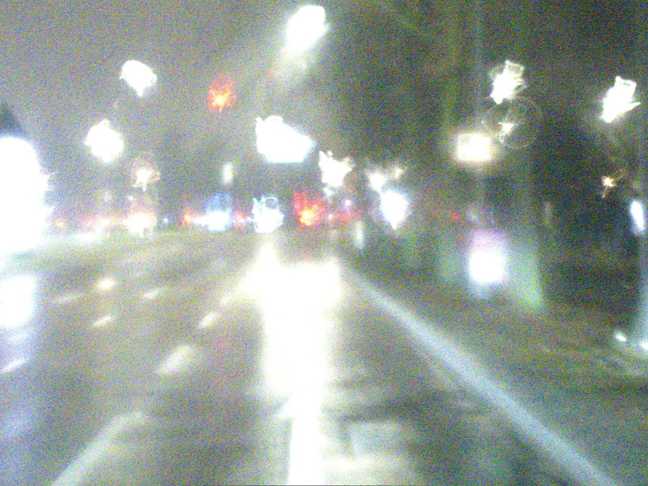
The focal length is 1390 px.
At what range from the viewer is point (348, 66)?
44917 millimetres

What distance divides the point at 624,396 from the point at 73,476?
4.92 m

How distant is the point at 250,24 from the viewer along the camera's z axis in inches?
1571

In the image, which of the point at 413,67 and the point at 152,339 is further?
the point at 413,67

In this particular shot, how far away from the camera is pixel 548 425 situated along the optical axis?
982 cm

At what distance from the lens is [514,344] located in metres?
15.4

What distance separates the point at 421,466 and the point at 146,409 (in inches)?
132

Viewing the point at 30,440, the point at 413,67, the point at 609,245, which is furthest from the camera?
the point at 609,245

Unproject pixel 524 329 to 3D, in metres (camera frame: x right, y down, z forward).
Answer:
(2.48, 1.06, 17.17)

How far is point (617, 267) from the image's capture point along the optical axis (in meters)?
35.9

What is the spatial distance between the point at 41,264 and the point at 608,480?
34.3m

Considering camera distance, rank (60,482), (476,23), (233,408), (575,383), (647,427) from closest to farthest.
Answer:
(60,482) → (647,427) → (233,408) → (575,383) → (476,23)

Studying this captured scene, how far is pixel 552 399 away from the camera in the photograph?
11.0 metres

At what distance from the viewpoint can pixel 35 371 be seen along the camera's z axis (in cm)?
1404

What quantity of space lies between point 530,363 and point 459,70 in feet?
51.4

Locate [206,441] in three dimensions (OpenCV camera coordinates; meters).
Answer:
(-0.83, 1.38, 9.73)

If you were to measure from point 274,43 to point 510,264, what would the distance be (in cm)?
1849

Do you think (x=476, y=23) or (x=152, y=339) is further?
(x=476, y=23)

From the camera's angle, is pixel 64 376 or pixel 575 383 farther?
pixel 64 376

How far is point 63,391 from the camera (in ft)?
41.0

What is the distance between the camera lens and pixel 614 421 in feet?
31.0

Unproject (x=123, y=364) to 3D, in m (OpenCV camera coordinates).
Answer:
(-2.20, 1.32, 15.17)

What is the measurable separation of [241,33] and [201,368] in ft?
87.6
